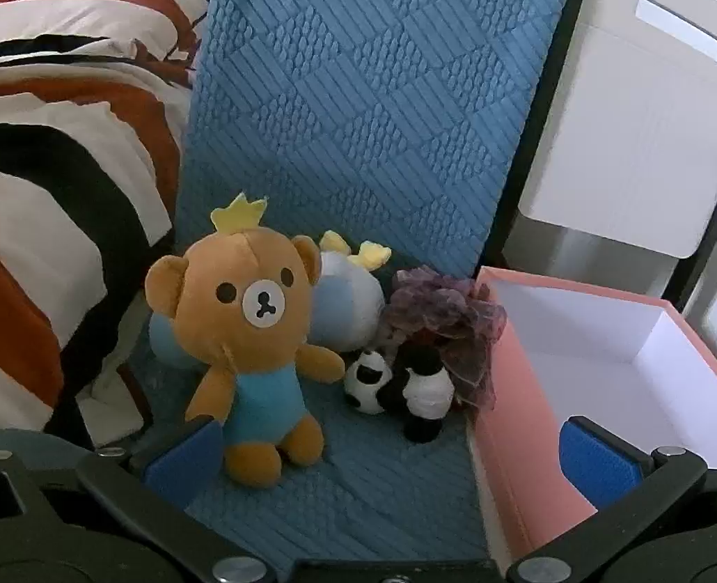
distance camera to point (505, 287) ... 0.628m.
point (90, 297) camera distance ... 0.456m.
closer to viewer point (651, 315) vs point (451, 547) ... Point (451, 547).
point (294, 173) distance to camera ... 0.583m.
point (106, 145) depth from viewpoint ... 0.533m.
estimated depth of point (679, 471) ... 0.080m.
